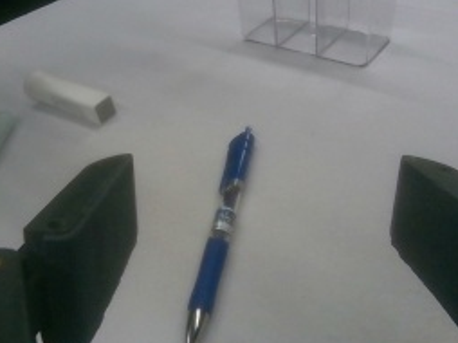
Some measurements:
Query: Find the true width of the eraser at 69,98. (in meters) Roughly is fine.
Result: 0.02 meters
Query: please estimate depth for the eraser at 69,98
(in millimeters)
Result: 310 millimeters
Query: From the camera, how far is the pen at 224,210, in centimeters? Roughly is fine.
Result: 22 centimeters
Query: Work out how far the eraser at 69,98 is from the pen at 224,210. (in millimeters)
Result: 172 millimeters
